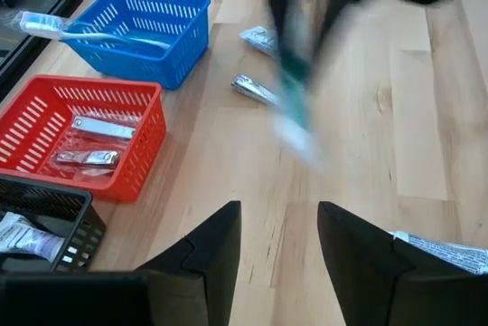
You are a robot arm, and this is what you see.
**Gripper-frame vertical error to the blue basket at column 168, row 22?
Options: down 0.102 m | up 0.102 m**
up 0.102 m

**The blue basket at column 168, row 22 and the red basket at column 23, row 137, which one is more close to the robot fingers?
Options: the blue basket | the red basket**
the red basket

